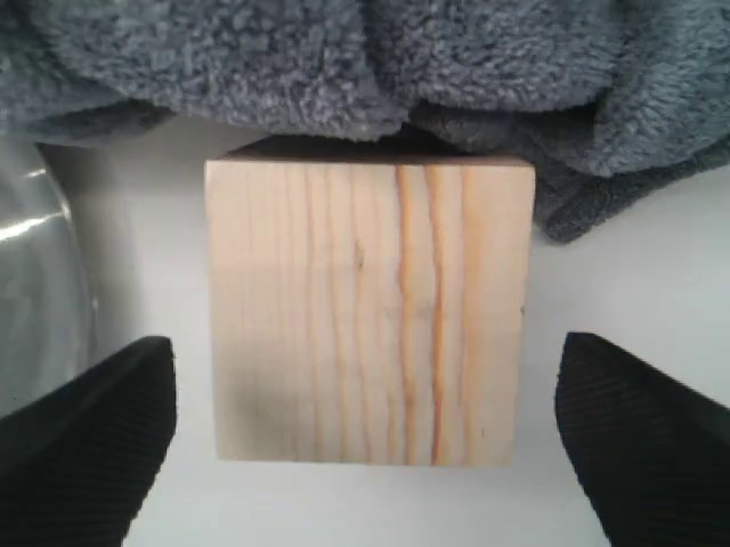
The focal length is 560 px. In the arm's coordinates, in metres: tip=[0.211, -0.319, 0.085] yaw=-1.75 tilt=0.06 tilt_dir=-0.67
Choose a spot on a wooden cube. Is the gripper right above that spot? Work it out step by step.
Wooden cube: pixel (371, 313)
Where the gripper would land: (367, 348)
Offset right in the picture ≈ 0.000 m
Offset up in the picture ≈ 0.009 m
Picture right, in the arm's axes = (cos(yaw), sin(yaw)) = (cos(-1.75), sin(-1.75)) = (-0.178, -0.984)
Picture up, in the arm's axes = (-sin(yaw), cos(yaw)) = (0.984, -0.178)
Move = offset right × picture right + offset up × picture up = 0.000 × (-0.178, -0.984) + 0.009 × (0.984, -0.178) = (0.009, -0.002) m
Target = tip + move = (0.211, -0.319) + (0.009, -0.002) = (0.220, -0.321) m
Distance to move = √(0.009² + (-0.002)²) = 0.009 m
Lined up (within 0.02 m)? 0.009 < 0.02, so yes
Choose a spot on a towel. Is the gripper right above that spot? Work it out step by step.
Towel: pixel (365, 68)
Where the gripper would land: (367, 348)
Offset right in the picture ≈ -0.002 m
Offset up in the picture ≈ 0.067 m
Picture right, in the arm's axes = (cos(yaw), sin(yaw)) = (cos(-1.75), sin(-1.75)) = (-0.178, -0.984)
Picture up, in the arm's axes = (-sin(yaw), cos(yaw)) = (0.984, -0.178)
Move = offset right × picture right + offset up × picture up = -0.002 × (-0.178, -0.984) + 0.067 × (0.984, -0.178) = (0.066, -0.010) m
Target = tip + move = (0.211, -0.319) + (0.066, -0.010) = (0.277, -0.329) m
Distance to move = √(0.066² + (-0.010)²) = 0.067 m
Lined up (within 0.02 m)? 0.067 ≥ 0.02, so no
